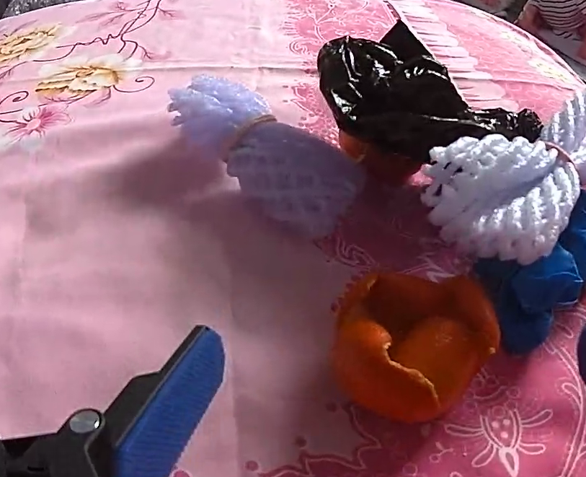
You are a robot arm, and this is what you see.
What's the range from the camera to the crumpled blue bag @ (558, 268)? (Unit: inches)
Answer:
6.4 inches
How much is the distance from the pink flowered bedspread @ (40, 261) to the point at (344, 381)? (Unit: inches)
Answer:
6.3 inches
I'm wondering how far the black plastic bag @ (400, 96) is from the crumpled blue bag @ (558, 268). (Unit: inches)
Answer:
4.3 inches
Which of these is closer to the viewer: the black plastic bag @ (400, 96) or the orange peel @ (415, 355)?
Answer:
the orange peel
Distance between the point at (278, 105) and the orange peel @ (415, 355) please
(Unit: inches)
Answer:
8.6 inches
Quick one: the point at (278, 105) or the point at (370, 65), which is farther out from the camera?
Answer:
the point at (278, 105)
Not the pixel distance, the real one: how far is the point at (123, 222) from the point at (337, 57)? (Unit: inches)
Answer:
5.4 inches
